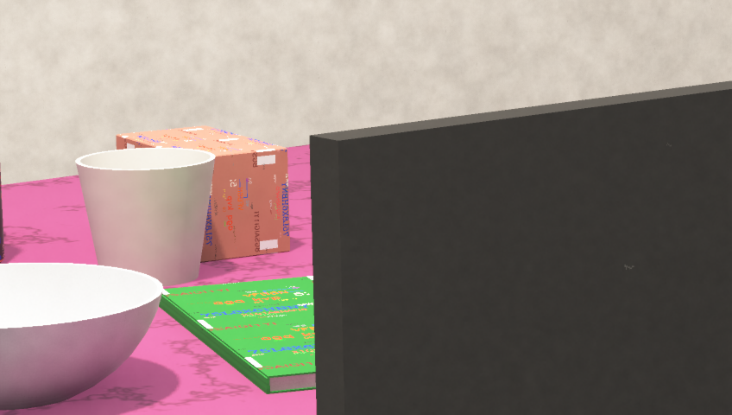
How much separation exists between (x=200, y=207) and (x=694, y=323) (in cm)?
61.4

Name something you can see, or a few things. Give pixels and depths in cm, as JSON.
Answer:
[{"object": "cup", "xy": [148, 209], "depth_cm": 173.8}]

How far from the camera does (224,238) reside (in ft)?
6.04

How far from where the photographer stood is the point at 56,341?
140.3cm

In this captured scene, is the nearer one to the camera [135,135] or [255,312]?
[255,312]

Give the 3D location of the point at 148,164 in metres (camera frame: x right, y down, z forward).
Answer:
(-0.147, -0.029, 1.816)

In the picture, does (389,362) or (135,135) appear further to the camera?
(135,135)

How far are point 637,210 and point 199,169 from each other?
2.025 feet

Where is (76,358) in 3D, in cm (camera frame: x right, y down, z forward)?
(-15.2, 7.9, 141.7)

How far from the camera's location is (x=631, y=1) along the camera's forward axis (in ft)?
16.91

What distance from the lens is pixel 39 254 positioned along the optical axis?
1.88 m

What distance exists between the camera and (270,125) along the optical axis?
190.14 inches

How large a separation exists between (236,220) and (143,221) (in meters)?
0.12

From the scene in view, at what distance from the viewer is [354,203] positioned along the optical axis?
1084 mm

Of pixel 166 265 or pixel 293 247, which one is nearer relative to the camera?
pixel 166 265

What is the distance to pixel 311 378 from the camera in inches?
58.18

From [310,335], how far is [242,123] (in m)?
3.25

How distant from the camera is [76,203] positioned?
2.08 m
